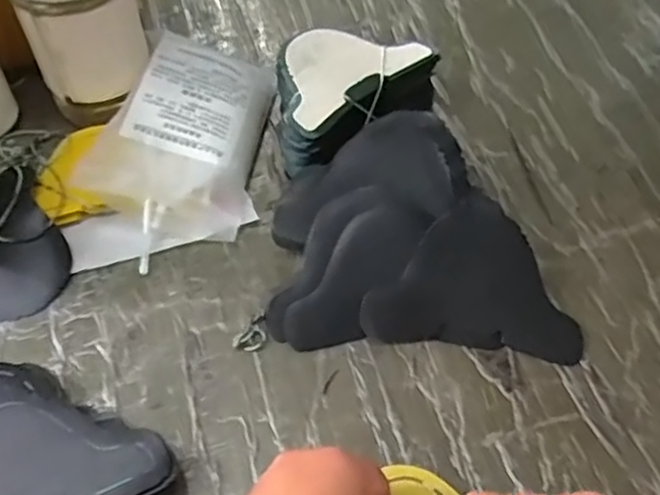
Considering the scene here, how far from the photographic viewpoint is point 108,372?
0.405 metres

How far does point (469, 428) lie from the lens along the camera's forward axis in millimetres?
386

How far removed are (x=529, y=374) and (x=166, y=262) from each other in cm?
24.8

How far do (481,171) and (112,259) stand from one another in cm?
27.7

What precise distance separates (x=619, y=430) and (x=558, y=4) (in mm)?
406

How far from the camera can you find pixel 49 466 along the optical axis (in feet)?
1.106

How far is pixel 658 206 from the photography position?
48.3 centimetres

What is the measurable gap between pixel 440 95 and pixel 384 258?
0.189 metres

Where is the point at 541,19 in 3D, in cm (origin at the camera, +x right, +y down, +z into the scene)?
(19.4, -20.8, 60.6)

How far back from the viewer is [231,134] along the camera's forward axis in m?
0.482

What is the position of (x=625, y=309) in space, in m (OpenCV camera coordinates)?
(0.193, 0.041, 0.432)

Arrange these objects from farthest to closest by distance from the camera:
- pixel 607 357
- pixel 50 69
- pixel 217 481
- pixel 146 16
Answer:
pixel 146 16
pixel 50 69
pixel 607 357
pixel 217 481

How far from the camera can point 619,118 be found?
53.2 cm

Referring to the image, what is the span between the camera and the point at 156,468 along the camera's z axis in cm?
34.6

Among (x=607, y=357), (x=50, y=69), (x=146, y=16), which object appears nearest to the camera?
(x=607, y=357)

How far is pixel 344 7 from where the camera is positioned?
2.024ft

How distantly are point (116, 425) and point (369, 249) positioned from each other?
0.601ft

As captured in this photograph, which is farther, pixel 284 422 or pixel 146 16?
pixel 146 16

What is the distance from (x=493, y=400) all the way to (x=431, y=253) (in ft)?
0.318

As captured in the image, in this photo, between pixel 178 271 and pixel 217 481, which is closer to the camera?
pixel 217 481

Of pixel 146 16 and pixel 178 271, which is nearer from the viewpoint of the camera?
pixel 178 271

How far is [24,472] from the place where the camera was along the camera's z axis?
1.098 ft

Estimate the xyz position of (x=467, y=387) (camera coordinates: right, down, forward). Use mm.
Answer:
(83, 85, 401)
